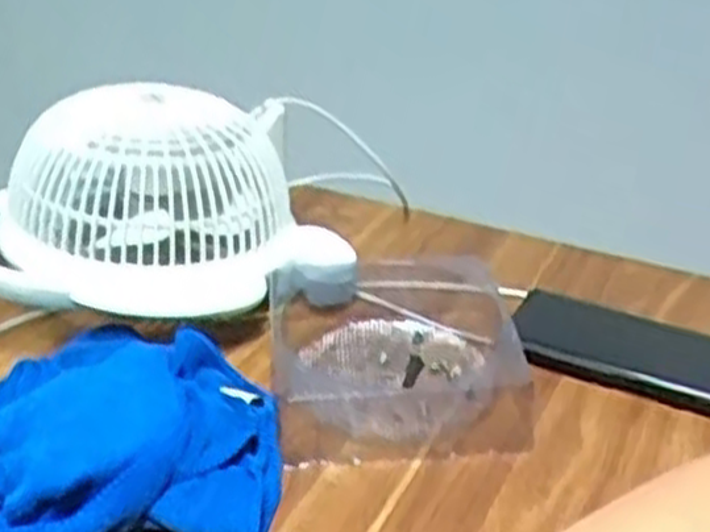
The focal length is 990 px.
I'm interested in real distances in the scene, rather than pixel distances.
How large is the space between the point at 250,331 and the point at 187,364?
14.1 centimetres

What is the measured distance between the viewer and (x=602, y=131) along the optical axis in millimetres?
706

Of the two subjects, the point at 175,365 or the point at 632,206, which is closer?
the point at 175,365

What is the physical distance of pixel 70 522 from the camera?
554 millimetres

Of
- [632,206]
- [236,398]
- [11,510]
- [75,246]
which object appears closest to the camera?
[11,510]

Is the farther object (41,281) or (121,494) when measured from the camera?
(41,281)

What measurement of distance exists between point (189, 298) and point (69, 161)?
0.135 meters

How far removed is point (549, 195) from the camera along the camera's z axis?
0.857 metres

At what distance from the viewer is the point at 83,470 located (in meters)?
0.565

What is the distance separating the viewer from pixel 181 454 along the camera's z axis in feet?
1.912

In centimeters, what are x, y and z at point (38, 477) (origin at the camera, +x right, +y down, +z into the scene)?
(-17.8, 11.9, 56.8)

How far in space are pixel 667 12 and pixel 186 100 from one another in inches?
19.66

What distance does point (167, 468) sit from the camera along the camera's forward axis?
57.8cm

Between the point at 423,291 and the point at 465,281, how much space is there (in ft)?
0.121

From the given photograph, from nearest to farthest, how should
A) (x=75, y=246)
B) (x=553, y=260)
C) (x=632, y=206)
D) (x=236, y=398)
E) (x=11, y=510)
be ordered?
(x=11, y=510)
(x=236, y=398)
(x=75, y=246)
(x=632, y=206)
(x=553, y=260)

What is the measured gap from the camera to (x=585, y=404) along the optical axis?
673 mm

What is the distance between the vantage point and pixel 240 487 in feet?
1.879

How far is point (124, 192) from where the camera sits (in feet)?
2.402

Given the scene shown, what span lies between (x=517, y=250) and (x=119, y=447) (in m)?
0.477

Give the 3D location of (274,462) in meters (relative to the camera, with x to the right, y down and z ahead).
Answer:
(-0.049, 0.119, 0.603)

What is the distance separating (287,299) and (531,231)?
0.908 feet

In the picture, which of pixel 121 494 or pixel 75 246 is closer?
pixel 121 494

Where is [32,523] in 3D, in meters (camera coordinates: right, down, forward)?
(-0.177, 0.141, 0.552)
